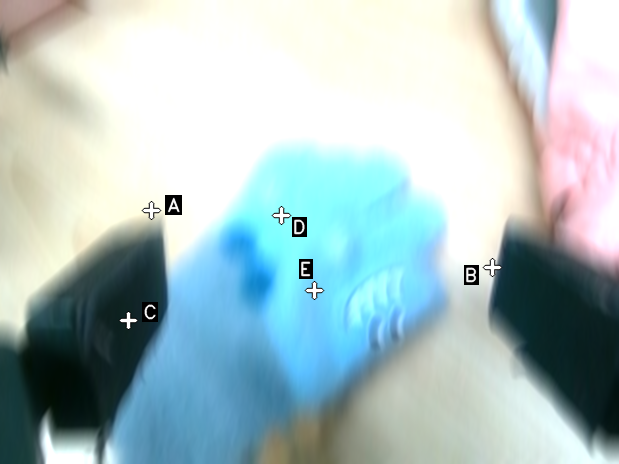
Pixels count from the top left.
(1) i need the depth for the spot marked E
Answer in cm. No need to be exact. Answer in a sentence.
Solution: From the viewpoint of this photo, the spot marked E is 14 centimeters away.
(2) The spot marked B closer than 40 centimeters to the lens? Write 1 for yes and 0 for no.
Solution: 1
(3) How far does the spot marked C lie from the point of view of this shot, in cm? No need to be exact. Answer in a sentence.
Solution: The image puts the spot marked C at a depth of 8 centimeters.
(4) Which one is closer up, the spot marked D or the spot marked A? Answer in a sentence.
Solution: Weighing the spot marked D against the spot marked A for camera distance, the nearer is the spot marked D.
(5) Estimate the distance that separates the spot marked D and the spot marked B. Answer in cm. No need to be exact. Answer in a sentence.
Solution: In the real scene, the spot marked D and the spot marked B are separated by 8 centimeters, point to point.
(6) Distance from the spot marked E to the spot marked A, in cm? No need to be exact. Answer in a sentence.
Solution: The segment joining the spot marked A and the spot marked E has a length of 8 centimeters.
